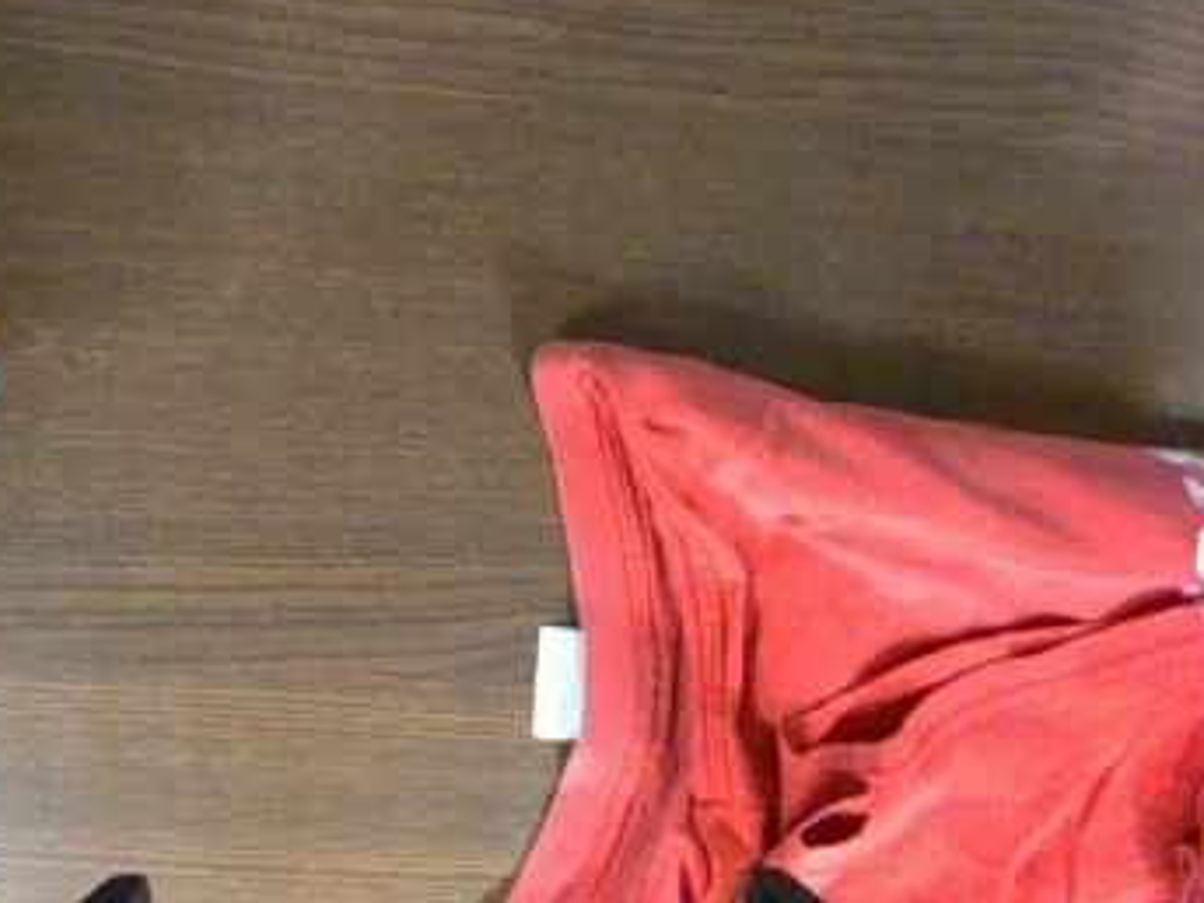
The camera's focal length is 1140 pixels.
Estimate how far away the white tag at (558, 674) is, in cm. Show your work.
Actual span: about 3.4 cm
Edge pixels: (558, 628), (558, 740)
Apparent span = 740 - 628 = 112 px
Distance from the camera = focal length * actual span / apparent span = 1140 * 3.4 / 112 = 34.6 cm
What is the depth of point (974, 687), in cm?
33.2
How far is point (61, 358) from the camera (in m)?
0.328
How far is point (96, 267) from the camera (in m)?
0.326
